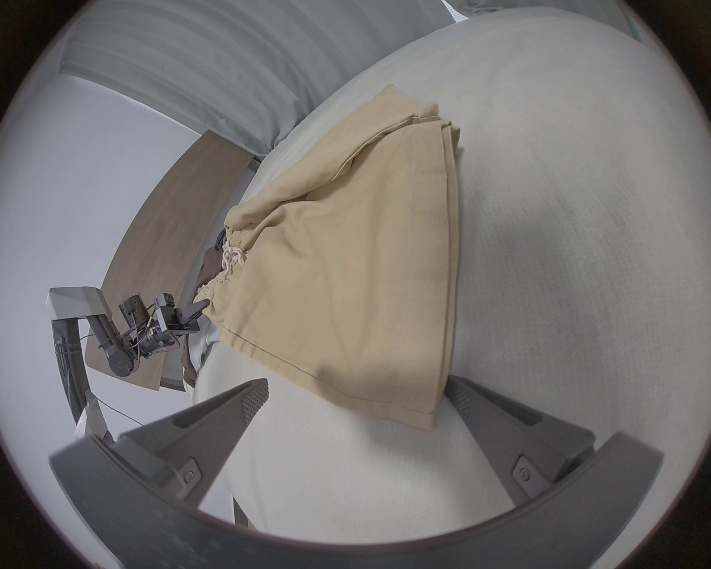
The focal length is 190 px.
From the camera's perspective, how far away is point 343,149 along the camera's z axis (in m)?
0.15

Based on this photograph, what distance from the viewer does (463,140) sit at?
107 millimetres

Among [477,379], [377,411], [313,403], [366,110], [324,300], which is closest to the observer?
[477,379]

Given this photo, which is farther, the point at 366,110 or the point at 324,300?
the point at 366,110

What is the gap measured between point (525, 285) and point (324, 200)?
0.18 meters

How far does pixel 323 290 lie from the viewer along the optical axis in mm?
153

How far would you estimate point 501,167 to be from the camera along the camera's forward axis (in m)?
0.08

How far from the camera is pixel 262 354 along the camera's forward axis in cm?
16.0

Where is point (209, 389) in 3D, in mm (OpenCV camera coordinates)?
(-288, 207, 295)

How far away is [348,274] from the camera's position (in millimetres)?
139

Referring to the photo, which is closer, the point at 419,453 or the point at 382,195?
the point at 419,453

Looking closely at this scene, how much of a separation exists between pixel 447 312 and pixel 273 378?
0.16 meters

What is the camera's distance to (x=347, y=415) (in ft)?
0.33

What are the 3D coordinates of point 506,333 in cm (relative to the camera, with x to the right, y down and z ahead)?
(6.2, 2.0, 6.5)

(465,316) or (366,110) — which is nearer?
(465,316)

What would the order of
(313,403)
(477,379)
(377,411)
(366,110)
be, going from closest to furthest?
1. (477,379)
2. (377,411)
3. (313,403)
4. (366,110)

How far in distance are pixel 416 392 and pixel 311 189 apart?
0.20 metres

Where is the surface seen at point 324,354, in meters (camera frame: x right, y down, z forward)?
(-0.021, 0.049, 0.130)

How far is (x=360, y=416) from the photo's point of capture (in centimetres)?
9.5

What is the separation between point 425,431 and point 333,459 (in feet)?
0.21

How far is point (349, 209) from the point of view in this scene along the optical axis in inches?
6.39

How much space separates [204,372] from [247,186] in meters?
1.15

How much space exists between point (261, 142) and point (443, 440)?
1.55 meters
